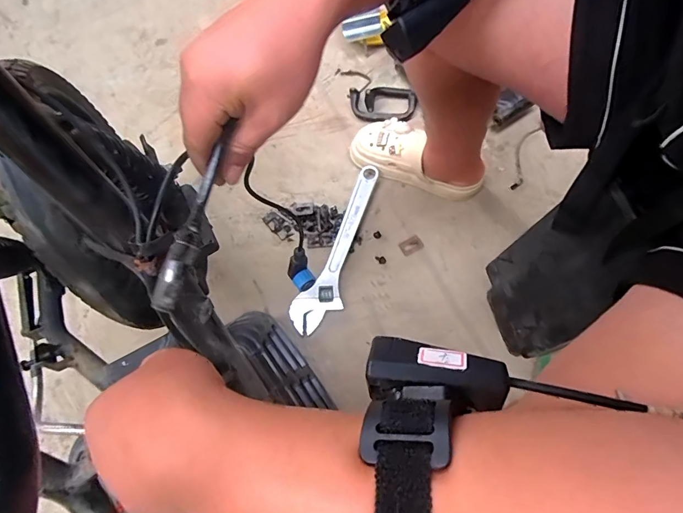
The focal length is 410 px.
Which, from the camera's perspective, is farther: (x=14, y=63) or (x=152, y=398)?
(x=14, y=63)

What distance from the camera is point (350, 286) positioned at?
2.503ft

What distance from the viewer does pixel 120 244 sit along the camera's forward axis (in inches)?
10.68

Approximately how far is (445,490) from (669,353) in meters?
0.16

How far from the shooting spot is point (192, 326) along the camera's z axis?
13.04 inches

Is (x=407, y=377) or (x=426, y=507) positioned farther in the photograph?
(x=407, y=377)

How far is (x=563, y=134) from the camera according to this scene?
1.500 feet

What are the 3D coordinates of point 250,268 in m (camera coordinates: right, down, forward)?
(-0.178, 0.023, 0.790)

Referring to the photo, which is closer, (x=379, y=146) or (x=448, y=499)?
(x=448, y=499)

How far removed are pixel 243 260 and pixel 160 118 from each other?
0.44 m

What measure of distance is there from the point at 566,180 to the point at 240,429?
33.76 inches

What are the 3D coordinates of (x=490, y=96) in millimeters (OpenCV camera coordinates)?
(194, -209, 531)

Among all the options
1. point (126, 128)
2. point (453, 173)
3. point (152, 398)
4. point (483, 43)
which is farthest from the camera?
point (126, 128)

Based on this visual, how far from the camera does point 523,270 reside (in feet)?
1.95

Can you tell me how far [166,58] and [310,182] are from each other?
1.834 ft

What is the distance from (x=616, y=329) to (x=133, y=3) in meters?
1.36

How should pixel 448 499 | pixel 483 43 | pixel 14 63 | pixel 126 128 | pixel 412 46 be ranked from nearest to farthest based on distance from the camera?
pixel 448 499, pixel 412 46, pixel 483 43, pixel 14 63, pixel 126 128

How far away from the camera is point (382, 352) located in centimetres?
21.8

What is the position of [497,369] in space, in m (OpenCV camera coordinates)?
(0.077, 0.056, 0.201)

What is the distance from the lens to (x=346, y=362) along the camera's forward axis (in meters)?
0.73

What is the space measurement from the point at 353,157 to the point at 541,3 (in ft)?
1.66

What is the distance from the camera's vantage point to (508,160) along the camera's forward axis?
2.733 feet

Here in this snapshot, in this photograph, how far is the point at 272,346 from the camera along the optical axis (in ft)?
1.82
